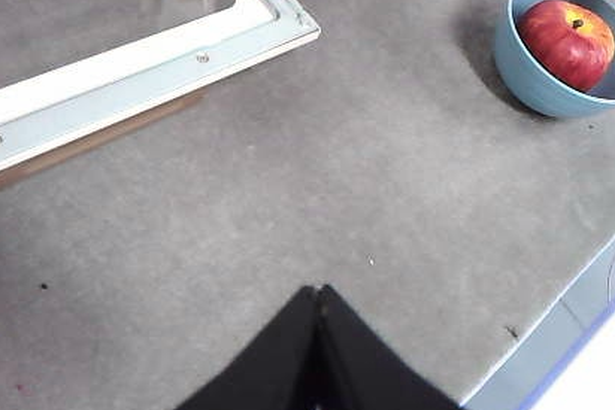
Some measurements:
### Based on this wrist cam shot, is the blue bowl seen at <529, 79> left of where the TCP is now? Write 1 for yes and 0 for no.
0

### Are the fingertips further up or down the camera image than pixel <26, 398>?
The fingertips are further up in the camera image.

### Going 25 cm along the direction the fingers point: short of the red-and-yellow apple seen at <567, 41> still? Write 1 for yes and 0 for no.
1

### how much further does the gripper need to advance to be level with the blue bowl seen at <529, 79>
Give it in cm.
Around 38.0 cm to go.

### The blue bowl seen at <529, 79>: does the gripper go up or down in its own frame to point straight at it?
It's down.

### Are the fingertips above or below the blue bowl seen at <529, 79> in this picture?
The fingertips appear below the blue bowl seen at <529, 79> in the picture.

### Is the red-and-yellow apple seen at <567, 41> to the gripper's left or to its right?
Right, judging by the image.

